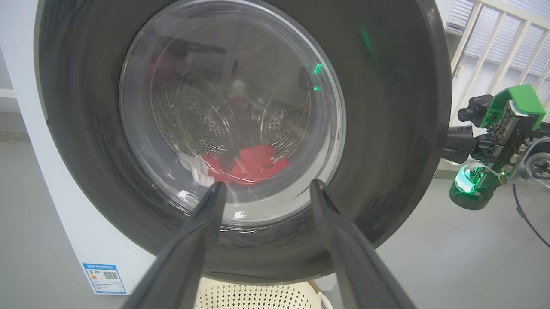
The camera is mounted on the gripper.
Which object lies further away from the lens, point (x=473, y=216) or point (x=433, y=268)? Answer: Point (x=473, y=216).
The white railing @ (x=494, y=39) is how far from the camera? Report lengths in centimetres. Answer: About 115.4 centimetres.
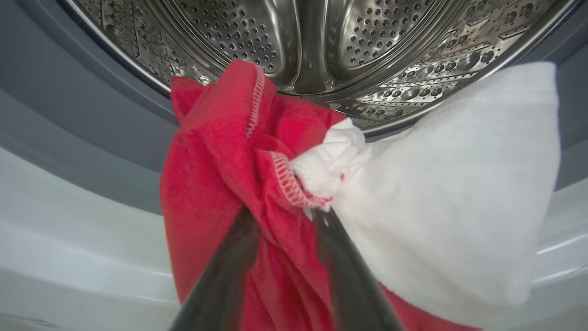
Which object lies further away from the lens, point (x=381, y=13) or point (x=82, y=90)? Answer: Point (x=381, y=13).
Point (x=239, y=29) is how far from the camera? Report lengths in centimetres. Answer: About 37.9 centimetres.
